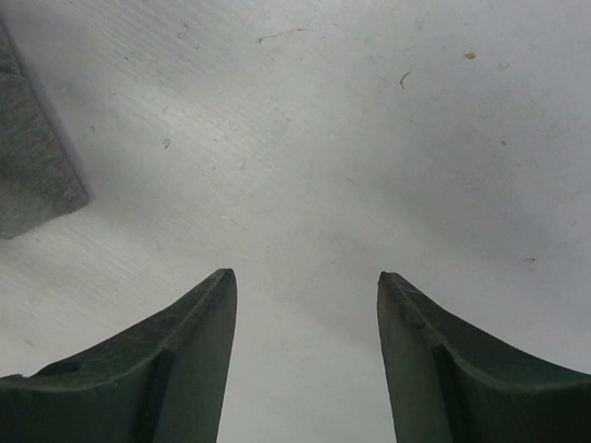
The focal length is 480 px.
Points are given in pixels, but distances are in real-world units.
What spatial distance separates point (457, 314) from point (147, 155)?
0.18 m

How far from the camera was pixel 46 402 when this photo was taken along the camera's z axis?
45 mm

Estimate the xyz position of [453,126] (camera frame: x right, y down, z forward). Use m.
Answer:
(0.073, -0.043, 0.215)

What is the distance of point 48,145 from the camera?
24.4 centimetres

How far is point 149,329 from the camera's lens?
97 mm

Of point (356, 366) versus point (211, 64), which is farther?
point (356, 366)

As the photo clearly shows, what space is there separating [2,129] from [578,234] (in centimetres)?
29.0

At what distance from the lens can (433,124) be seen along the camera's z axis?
21.6 cm

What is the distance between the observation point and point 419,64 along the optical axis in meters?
0.21

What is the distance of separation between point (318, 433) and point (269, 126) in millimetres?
197

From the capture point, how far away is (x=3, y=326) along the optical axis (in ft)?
0.98

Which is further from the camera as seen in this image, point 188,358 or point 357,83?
point 357,83

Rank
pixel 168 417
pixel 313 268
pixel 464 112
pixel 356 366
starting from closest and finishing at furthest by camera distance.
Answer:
pixel 168 417 < pixel 464 112 < pixel 313 268 < pixel 356 366

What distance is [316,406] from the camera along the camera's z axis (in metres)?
0.29

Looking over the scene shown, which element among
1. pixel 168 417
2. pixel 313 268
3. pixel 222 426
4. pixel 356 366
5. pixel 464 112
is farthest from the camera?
pixel 222 426

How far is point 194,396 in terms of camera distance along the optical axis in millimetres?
96

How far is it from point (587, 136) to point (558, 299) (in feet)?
0.28

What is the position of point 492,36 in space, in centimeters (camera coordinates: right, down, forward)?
(8.4, -7.9, 19.9)

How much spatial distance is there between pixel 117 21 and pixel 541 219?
0.719 ft

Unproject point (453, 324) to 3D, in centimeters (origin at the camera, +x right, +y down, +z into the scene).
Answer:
(3.3, 2.1, 9.8)

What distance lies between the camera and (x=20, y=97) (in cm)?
23.5

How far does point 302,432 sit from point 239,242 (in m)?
0.14

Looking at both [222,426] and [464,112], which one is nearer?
[464,112]
